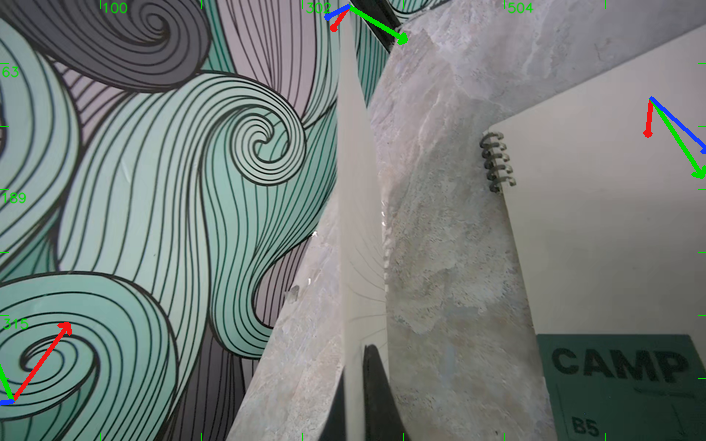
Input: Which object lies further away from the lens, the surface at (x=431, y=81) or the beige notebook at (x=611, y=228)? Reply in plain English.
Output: It's the surface at (x=431, y=81).
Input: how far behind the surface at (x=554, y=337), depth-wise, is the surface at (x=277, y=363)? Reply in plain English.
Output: Something like 15.0 centimetres.
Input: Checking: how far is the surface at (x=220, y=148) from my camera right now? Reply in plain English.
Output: Maybe 30.8 centimetres.
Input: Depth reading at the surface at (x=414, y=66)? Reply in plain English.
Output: Somewhere near 32.4 centimetres.
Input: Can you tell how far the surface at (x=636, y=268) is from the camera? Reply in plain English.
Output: About 12.4 centimetres from the camera.
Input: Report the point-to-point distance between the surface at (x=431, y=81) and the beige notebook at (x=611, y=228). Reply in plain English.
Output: Just about 22.6 centimetres.
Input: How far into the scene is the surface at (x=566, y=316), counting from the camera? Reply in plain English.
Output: 13.6 centimetres.
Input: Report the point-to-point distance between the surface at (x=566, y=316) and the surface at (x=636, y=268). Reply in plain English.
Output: They're about 3.9 centimetres apart.
